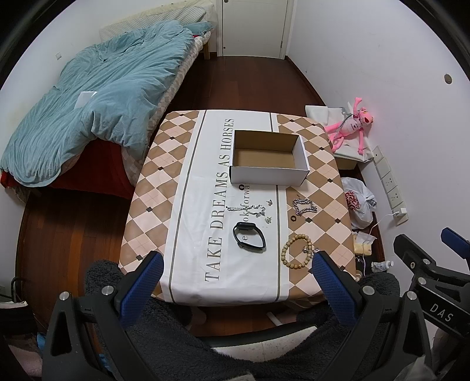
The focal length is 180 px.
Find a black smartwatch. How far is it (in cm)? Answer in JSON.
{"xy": [240, 225], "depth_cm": 36.4}
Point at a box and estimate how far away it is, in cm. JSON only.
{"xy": [263, 156], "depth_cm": 48.0}
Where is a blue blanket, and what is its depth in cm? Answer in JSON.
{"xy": [131, 69], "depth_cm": 59.4}
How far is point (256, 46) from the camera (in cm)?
173.7
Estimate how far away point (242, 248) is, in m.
0.37
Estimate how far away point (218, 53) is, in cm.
183.1
